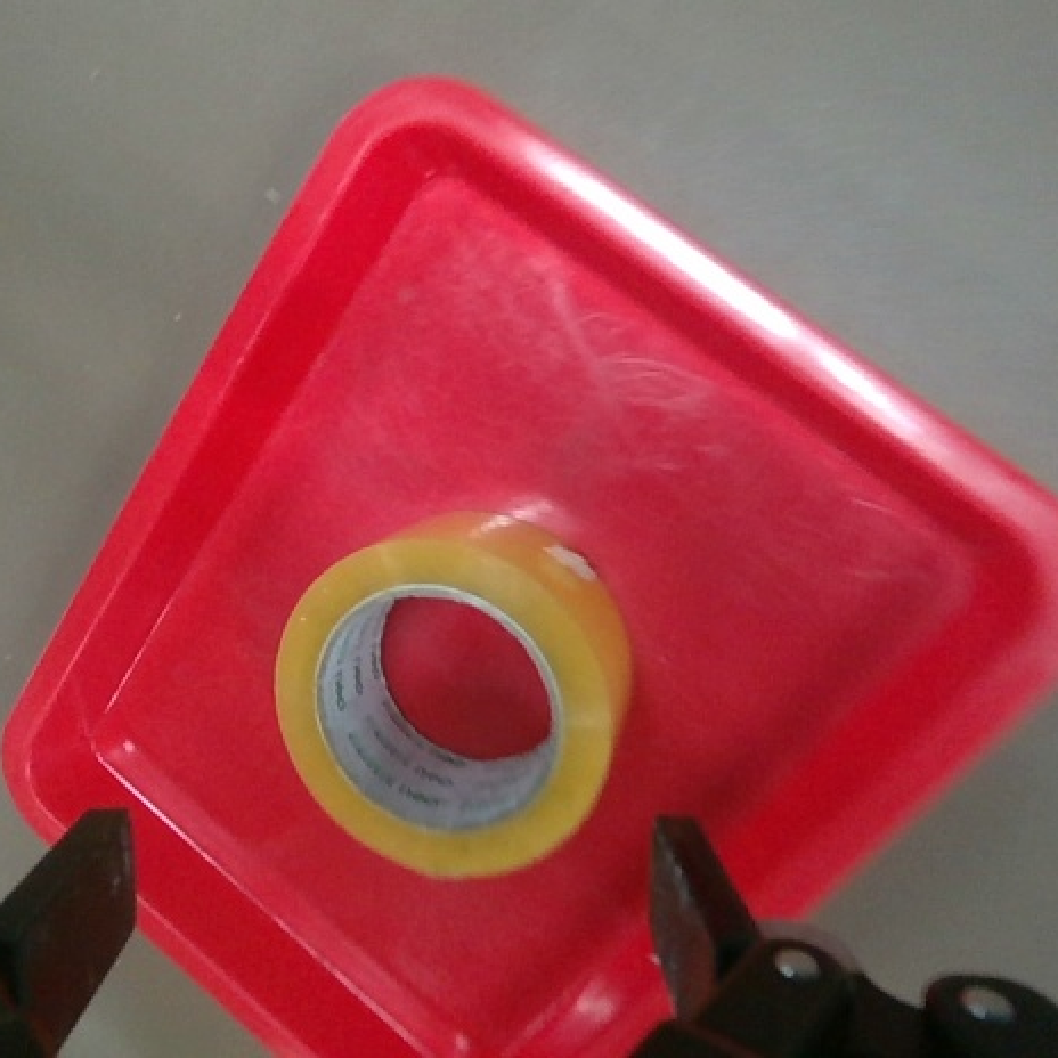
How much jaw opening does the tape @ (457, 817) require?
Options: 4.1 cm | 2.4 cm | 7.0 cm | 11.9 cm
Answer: 11.9 cm
